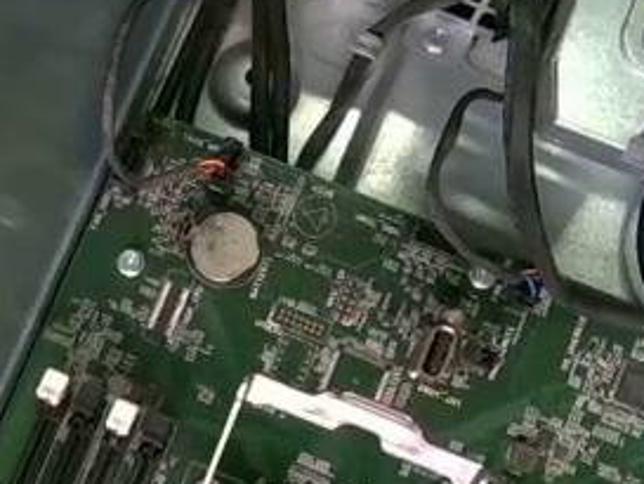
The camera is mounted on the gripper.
Camera-to-point <581, 88> range? Answer: 197 millimetres.
How far away does point <201, 67> sit from the point where this was shot? Answer: 290 millimetres.
delta depth point <149, 445> vs point <43, 50>? Answer: 67 millimetres.
What depth does the camera see point <355, 348> at? Answer: 267 millimetres.
From the viewpoint of this shot, is point <494, 107> under 600 millimetres away? (Y/N) Answer: Y.
Give me the depth of point <560, 265>. Answer: 289 millimetres.
How far do you reckon point <149, 445> is from point <581, 88>? Answer: 142 millimetres.
